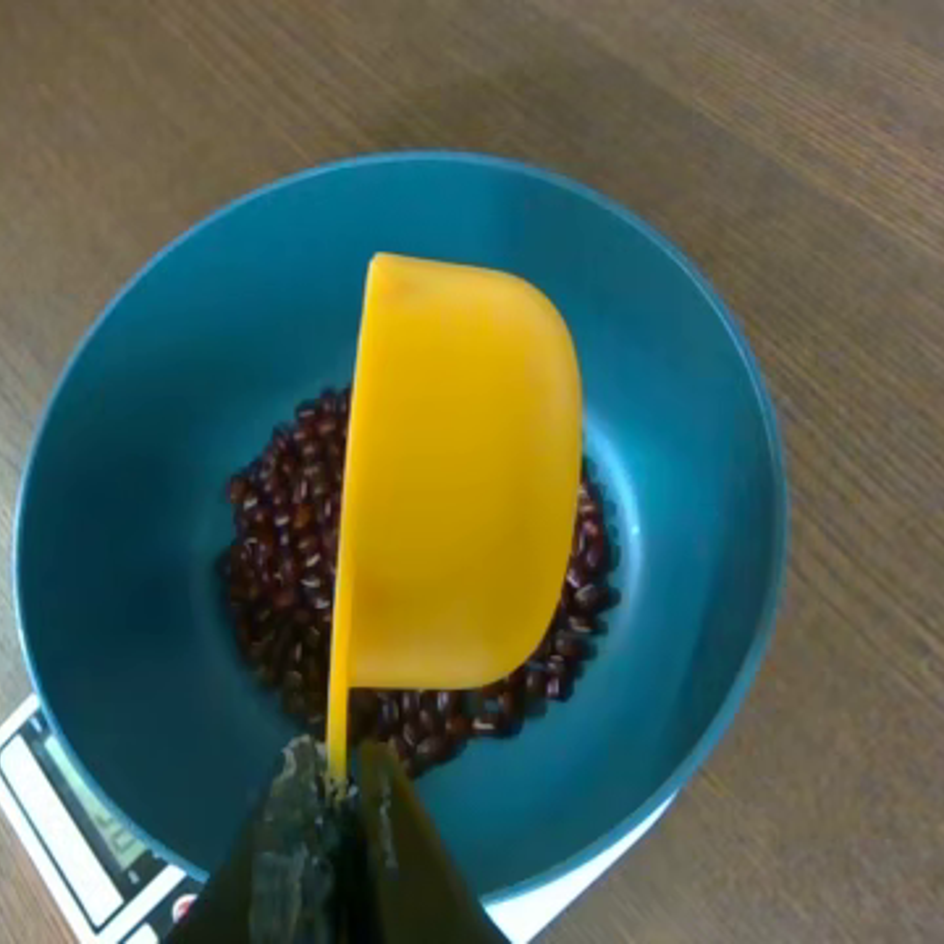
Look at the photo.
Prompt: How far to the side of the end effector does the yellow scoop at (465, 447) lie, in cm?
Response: 1.4 cm right to line up with the yellow scoop at (465, 447).

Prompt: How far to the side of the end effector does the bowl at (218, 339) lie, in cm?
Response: 3.8 cm left to line up with the bowl at (218, 339).

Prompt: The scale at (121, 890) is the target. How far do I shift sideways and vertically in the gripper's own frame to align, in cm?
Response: The in-plane displacement from the gripper axis to the scale at (121, 890) amounts to 6.9 cm left and 15.0 cm down.

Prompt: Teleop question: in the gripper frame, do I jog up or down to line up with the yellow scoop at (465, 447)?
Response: For pointing at the yellow scoop at (465, 447), the required vertical shift in the gripper frame is up.

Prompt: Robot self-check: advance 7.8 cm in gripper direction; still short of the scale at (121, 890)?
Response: Yes.

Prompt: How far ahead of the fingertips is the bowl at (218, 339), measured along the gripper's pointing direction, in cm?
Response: Looks like 16.1 cm.

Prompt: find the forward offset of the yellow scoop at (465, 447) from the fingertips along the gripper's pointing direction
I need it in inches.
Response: Around 0.9 in forward.

